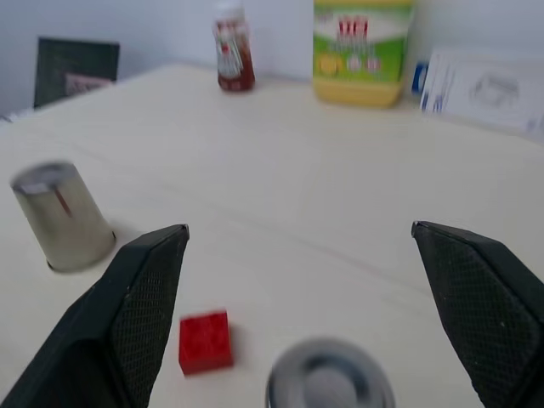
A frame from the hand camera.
<question>Hey, how wide's the block seen at x=205, y=335, in mm? Reply in plain English.</question>
<answer>That'd be about 30 mm.</answer>
<question>Camera distance of the block seen at x=205, y=335, in mm? Reply in plain English.</question>
<answer>Maybe 205 mm.</answer>
